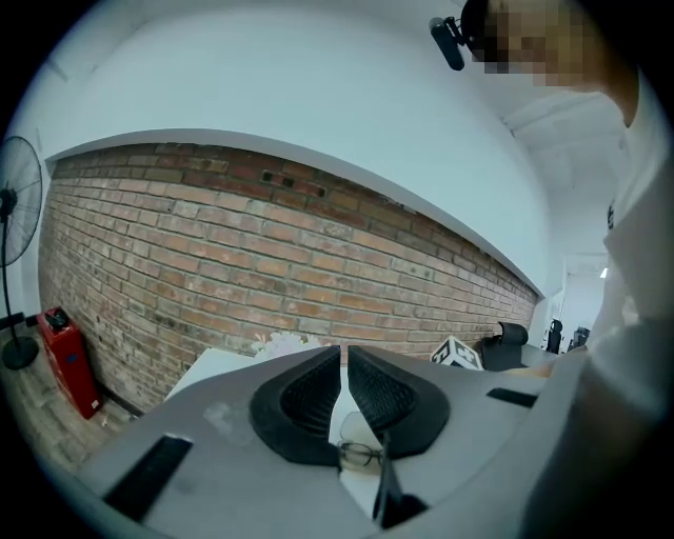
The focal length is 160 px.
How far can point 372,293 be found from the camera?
58.9cm

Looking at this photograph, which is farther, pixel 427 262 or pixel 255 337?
pixel 427 262

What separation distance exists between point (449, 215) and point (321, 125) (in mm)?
529

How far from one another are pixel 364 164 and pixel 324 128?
0.520ft

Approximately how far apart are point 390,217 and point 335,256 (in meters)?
0.269

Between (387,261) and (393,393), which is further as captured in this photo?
(387,261)

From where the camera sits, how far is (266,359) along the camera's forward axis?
324mm

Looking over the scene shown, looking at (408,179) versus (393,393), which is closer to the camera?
(393,393)

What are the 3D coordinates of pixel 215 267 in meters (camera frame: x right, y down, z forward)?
(-0.400, -0.004, 0.443)

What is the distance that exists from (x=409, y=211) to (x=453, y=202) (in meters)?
0.179

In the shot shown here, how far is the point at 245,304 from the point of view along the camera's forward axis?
1.562 feet

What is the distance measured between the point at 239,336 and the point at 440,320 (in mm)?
884

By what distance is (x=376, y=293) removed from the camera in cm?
59.4

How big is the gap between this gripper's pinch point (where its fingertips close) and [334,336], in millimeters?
491

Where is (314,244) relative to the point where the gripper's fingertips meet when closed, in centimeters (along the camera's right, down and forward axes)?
(-8.8, -13.5, 41.4)

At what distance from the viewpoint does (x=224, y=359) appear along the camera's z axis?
41.7 centimetres

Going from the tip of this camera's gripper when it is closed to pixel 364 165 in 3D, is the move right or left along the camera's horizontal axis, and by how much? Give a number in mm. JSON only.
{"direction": "right", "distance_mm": 68}

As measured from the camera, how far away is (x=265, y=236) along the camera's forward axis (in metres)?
0.482

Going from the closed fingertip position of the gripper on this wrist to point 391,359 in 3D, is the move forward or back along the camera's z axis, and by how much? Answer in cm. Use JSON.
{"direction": "back", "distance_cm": 2.6}

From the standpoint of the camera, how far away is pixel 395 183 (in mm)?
439

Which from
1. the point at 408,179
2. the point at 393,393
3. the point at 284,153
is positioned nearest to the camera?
the point at 393,393

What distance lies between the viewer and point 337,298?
21.84 inches

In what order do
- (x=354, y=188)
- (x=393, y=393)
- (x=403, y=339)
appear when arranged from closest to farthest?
(x=393, y=393)
(x=354, y=188)
(x=403, y=339)

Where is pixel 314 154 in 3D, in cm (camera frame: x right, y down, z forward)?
(-6.7, -32.2, 38.5)

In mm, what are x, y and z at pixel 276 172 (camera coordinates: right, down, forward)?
(-210, -331, 472)

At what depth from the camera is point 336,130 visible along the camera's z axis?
376 mm

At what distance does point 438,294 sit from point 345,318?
46.9 centimetres
